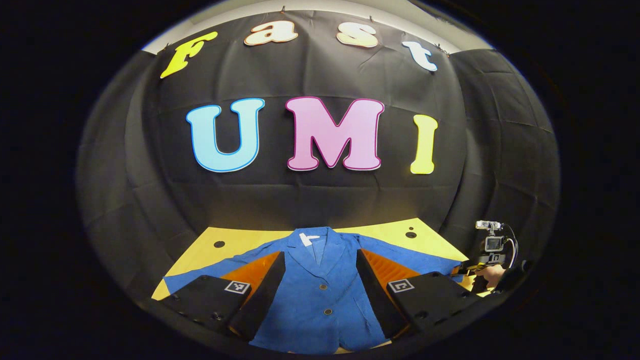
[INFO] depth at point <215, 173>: 57.5 centimetres
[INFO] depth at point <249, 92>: 45.8 centimetres
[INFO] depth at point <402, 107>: 51.0 centimetres
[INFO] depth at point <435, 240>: 51.0 centimetres
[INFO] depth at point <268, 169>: 59.1 centimetres
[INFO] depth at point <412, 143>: 57.2 centimetres
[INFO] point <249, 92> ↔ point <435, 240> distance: 98.2 centimetres
